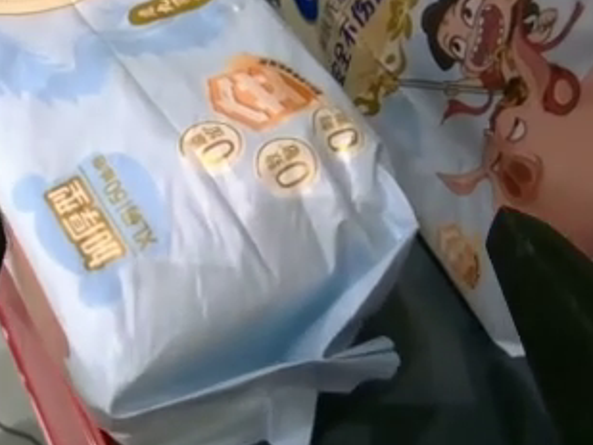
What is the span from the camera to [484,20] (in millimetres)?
173

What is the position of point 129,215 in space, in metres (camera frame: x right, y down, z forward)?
(-0.029, -0.001, 0.105)

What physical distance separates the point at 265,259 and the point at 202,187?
17mm

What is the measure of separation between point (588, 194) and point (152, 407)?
0.116m

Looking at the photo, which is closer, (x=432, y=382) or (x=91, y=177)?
(x=91, y=177)

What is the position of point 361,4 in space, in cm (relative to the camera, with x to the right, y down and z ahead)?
(1.9, -6.8, 20.6)

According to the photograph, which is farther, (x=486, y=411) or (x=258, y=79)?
(x=486, y=411)

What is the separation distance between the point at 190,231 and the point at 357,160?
0.036 metres

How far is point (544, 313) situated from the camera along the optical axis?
114mm

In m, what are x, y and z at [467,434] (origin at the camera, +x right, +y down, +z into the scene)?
(0.052, 0.067, 0.207)

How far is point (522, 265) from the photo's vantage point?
0.396ft

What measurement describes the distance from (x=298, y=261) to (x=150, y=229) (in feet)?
0.086

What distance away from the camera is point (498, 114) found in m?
0.181

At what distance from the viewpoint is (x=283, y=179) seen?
11.5 cm

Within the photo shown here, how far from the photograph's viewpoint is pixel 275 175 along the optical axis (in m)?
0.115

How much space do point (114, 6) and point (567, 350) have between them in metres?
0.105

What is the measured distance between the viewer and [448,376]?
21.5 cm

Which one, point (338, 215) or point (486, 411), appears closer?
point (338, 215)

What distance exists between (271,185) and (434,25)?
0.095m

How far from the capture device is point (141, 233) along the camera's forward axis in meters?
0.105

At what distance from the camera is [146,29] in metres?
0.127
